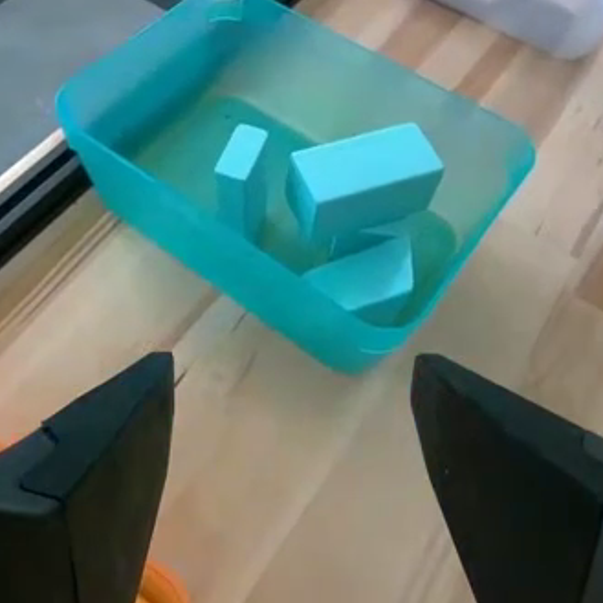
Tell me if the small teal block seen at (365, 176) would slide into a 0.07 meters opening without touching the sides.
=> Yes
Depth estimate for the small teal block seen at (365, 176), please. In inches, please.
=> Approx. 9.8 inches
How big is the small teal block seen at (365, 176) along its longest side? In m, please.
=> Approx. 0.065 meters
